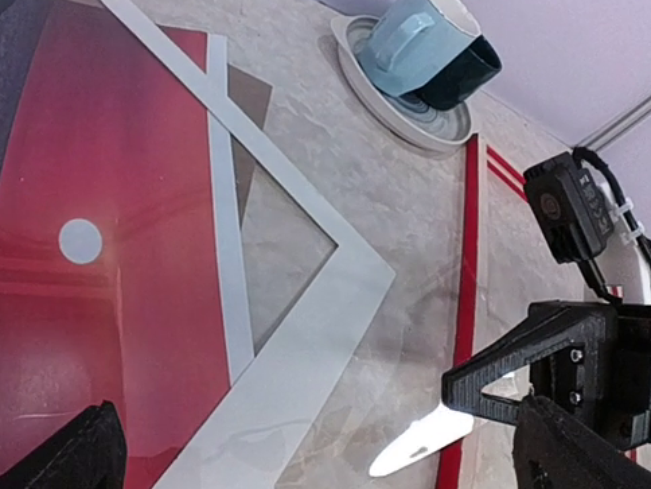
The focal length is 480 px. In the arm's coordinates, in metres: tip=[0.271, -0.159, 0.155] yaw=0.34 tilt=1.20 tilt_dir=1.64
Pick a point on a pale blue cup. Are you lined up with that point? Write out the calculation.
Pale blue cup: pixel (427, 28)
Spot straight below the gripper: (145, 468)
Error right in the picture ≈ 0.154 m
Error up in the picture ≈ 0.344 m
Picture right, in the arm's axes = (cos(yaw), sin(yaw)) = (cos(0.34), sin(0.34)) = (0.943, 0.333)
Picture up, in the arm's axes = (-sin(yaw), cos(yaw)) = (-0.333, 0.943)
Move = error right * picture right + error up * picture up = 0.154 * (0.943, 0.333) + 0.344 * (-0.333, 0.943) = (0.031, 0.376) m
Goal = tip + move = (0.271, -0.159) + (0.031, 0.376) = (0.302, 0.217) m
Length of the move = sqrt(0.031^2 + 0.376^2) = 0.377 m
Lined up (within 0.02 m)? 0.377 >= 0.02, so no
